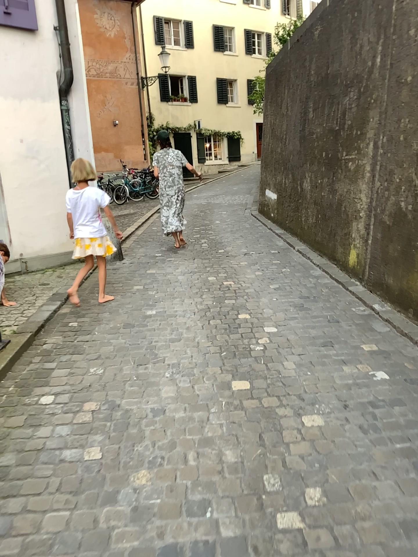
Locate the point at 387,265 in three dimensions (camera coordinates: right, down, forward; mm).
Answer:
(1516, -97, 3973)

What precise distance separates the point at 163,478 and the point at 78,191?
109 inches

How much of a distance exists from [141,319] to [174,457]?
1.78m

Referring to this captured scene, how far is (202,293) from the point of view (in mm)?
4430

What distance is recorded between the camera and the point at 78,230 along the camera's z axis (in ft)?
13.3

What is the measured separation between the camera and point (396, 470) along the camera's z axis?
6.68 feet

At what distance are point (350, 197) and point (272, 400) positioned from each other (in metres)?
2.85

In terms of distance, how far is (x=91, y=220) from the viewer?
409 centimetres

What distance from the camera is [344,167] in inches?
194

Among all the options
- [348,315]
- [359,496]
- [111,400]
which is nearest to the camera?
[359,496]

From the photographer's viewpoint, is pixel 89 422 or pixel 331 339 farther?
pixel 331 339

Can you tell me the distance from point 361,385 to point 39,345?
7.23ft

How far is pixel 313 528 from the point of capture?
1.74 m

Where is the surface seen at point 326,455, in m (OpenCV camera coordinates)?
(0.54, 0.82, 2.14)

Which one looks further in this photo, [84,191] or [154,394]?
[84,191]

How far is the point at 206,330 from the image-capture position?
358 centimetres

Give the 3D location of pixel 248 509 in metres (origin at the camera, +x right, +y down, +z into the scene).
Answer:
(0.15, 0.92, 1.84)

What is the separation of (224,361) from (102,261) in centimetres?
169

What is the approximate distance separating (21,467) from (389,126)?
370 centimetres

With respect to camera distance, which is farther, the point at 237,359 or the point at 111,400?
the point at 237,359

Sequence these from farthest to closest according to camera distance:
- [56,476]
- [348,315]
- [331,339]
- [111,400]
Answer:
[348,315], [331,339], [111,400], [56,476]

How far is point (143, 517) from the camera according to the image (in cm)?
181

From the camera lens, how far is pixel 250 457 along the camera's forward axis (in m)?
2.14
